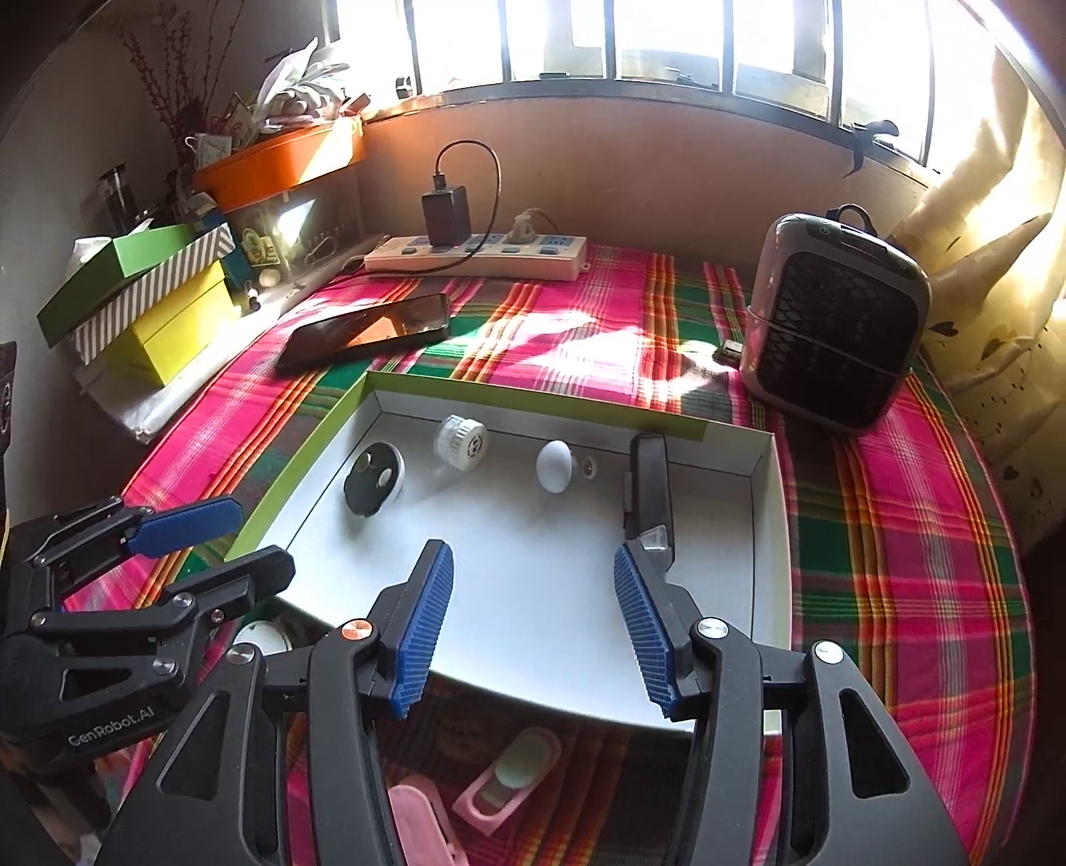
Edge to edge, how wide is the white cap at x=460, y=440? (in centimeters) 2.8 centimeters
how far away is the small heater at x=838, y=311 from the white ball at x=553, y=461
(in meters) 0.189 meters
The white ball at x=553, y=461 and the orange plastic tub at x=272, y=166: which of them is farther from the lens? The orange plastic tub
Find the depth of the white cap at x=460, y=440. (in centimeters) 20.9 centimeters
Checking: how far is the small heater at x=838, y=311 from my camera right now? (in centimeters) 17.9 centimeters
